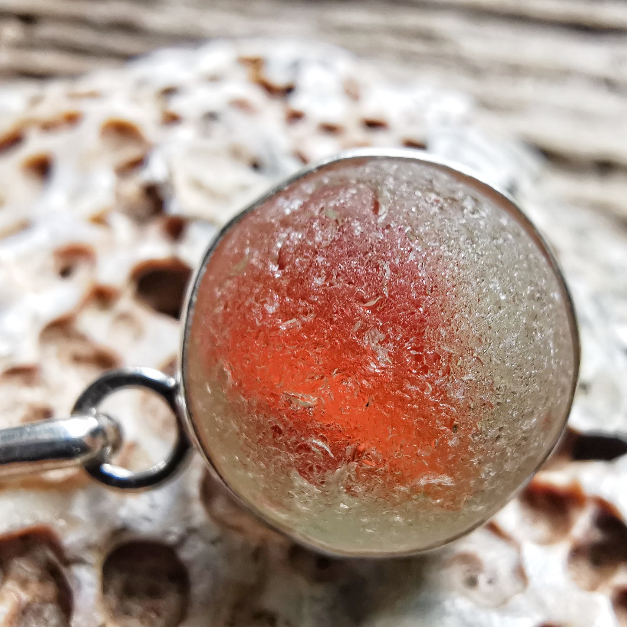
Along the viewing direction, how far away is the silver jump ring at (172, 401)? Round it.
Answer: 4 cm
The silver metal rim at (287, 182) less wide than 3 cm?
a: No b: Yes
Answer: b
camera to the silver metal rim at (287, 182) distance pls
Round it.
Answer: 4 cm
